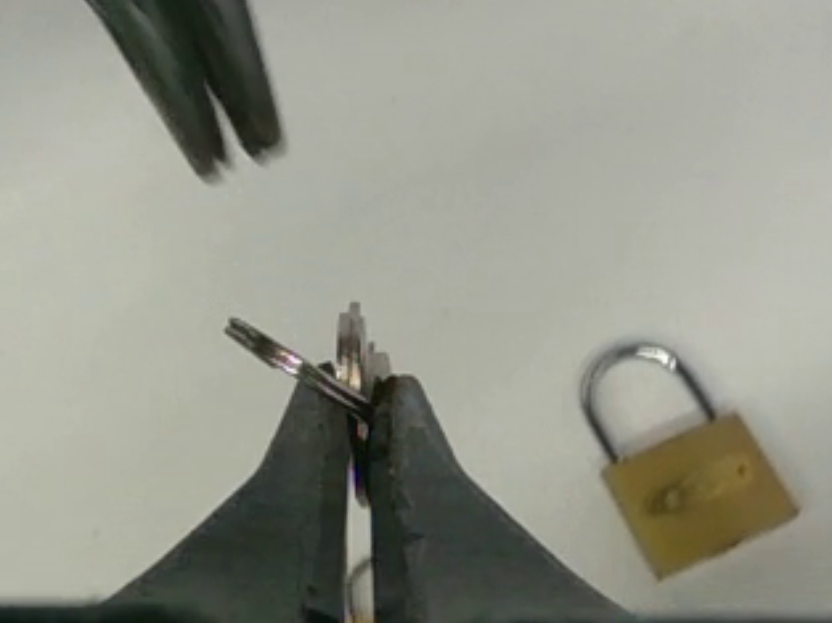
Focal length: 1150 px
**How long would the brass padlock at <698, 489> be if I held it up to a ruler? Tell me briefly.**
About 10 centimetres.

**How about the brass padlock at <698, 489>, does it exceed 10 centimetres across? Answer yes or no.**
no

